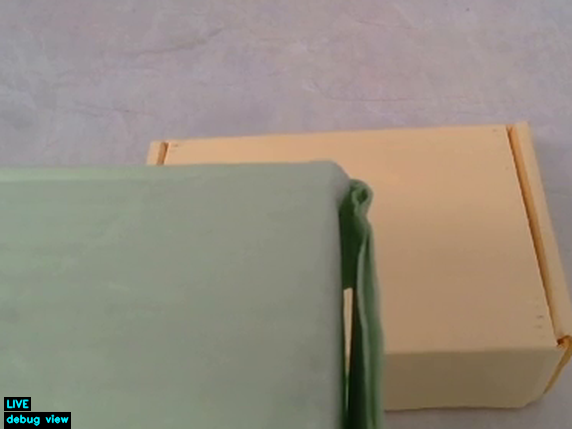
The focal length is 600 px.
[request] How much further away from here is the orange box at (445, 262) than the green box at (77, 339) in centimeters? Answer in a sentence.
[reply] The orange box at (445, 262) sits 13.6cm further back.
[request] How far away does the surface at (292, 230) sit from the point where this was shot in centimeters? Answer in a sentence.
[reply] The camera is 7.3cm from the surface at (292, 230).
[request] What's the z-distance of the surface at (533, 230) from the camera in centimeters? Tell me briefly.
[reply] Roughly 20.6cm.
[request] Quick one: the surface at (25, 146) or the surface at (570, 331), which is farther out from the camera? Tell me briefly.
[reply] The surface at (25, 146), by depth.
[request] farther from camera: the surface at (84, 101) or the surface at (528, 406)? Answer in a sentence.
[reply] That's the surface at (84, 101).
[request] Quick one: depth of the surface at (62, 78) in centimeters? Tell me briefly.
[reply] Maybe 36.7cm.
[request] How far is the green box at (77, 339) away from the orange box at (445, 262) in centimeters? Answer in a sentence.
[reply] My estimate is 15.6cm.
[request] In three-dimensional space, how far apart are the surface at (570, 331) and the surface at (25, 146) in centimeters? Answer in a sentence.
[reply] My estimate is 28.4cm.
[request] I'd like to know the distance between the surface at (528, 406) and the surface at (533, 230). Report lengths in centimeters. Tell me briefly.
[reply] ~6.4cm
